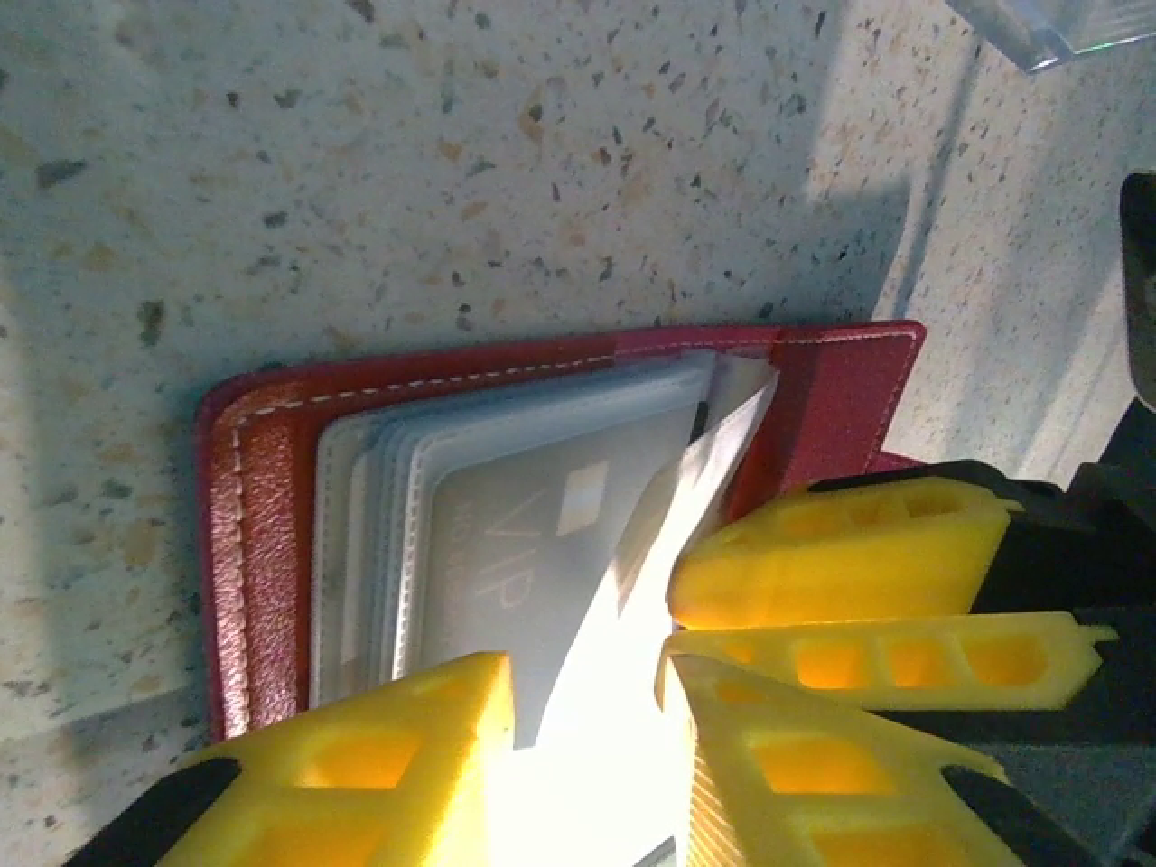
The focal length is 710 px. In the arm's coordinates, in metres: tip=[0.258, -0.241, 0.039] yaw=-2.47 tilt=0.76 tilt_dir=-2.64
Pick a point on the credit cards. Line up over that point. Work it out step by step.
Credit cards: at (517, 542)
Going straight down, the gripper lands at: (511, 619)
Error right in the picture: about 0.001 m
Error up in the picture: about 0.014 m
Picture right, in the arm's axes = (cos(yaw), sin(yaw)) = (cos(-2.47), sin(-2.47)) = (-0.783, -0.622)
Picture up, in the arm's axes = (-sin(yaw), cos(yaw)) = (0.622, -0.783)
Move = error right * picture right + error up * picture up = 0.001 * (-0.783, -0.622) + 0.014 * (0.622, -0.783) = (0.008, -0.012) m
New position = tip + move = (0.258, -0.241) + (0.008, -0.012) = (0.266, -0.253) m
Length of the move = sqrt(0.008^2 + (-0.012)^2) = 0.014 m
Already lined up (within 0.02 m)? 0.014 < 0.02, so yes
